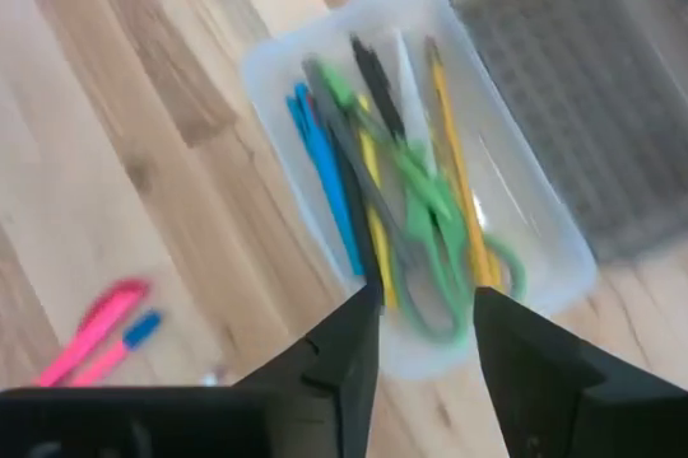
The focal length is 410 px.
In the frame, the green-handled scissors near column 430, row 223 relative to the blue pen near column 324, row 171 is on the right.
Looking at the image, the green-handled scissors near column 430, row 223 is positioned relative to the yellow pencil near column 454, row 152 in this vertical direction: down.
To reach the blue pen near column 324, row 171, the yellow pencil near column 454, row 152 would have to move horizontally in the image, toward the left.
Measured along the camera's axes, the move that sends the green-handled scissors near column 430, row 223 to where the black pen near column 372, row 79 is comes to 0.035 m left, 0.095 m up and 0.023 m forward.
